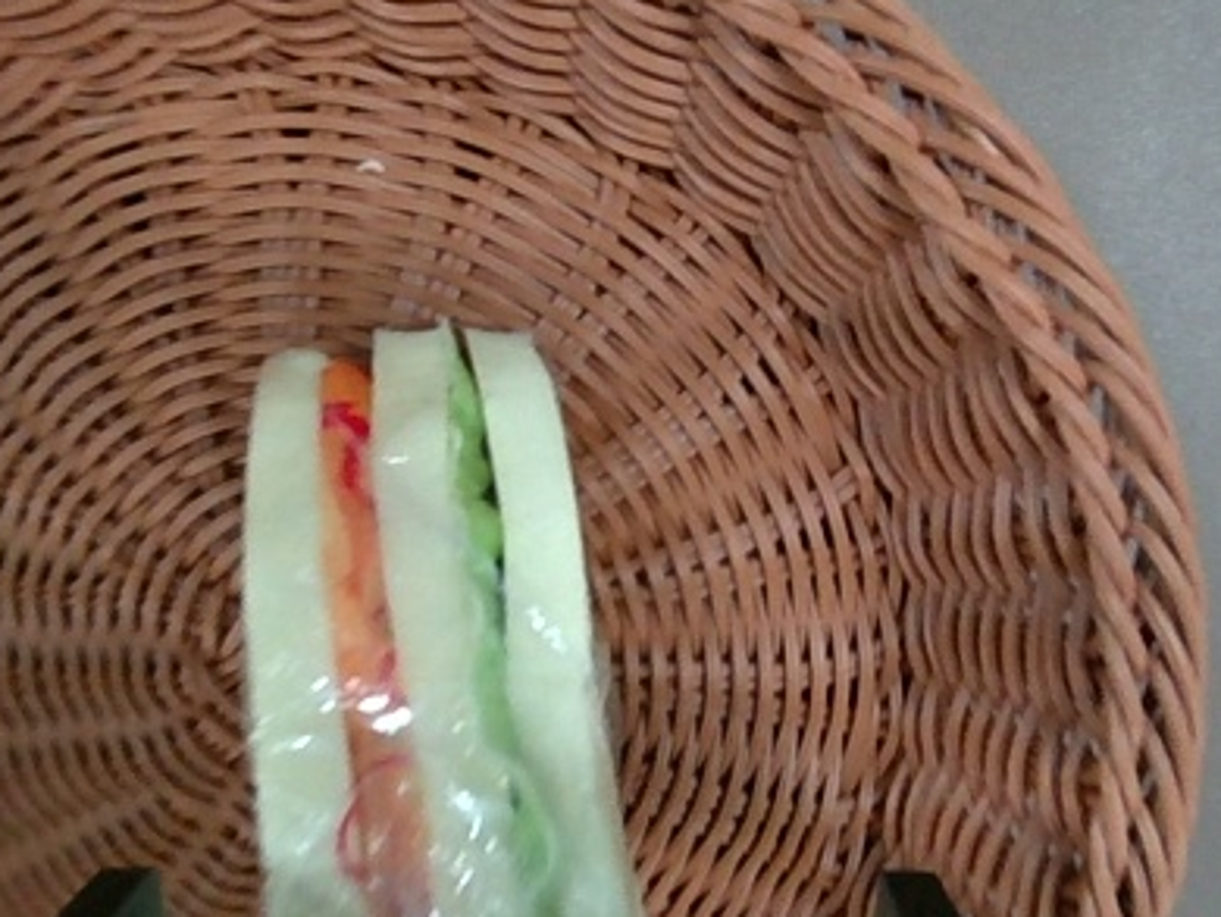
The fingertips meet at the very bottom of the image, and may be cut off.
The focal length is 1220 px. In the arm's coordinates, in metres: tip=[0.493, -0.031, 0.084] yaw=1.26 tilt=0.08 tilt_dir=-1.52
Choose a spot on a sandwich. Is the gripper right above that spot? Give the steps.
Sandwich: pixel (439, 802)
Going straight down, the gripper lands at: (541, 845)
Gap right in the picture ≈ -0.014 m
Gap up in the picture ≈ 0.007 m
Picture right, in the arm's axes = (cos(yaw), sin(yaw)) = (cos(1.26), sin(1.26)) = (0.306, 0.952)
Picture up, in the arm's axes = (-sin(yaw), cos(yaw)) = (-0.952, 0.306)
Move = gap right * picture right + gap up * picture up = -0.014 * (0.306, 0.952) + 0.007 * (-0.952, 0.306) = (-0.011, -0.011) m
New position = tip + move = (0.493, -0.031) + (-0.011, -0.011) = (0.482, -0.042) m
Length of the move = sqrt((-0.011)^2 + (-0.011)^2) = 0.016 m
Lined up (within 0.02 m)? 0.016 < 0.02, so yes
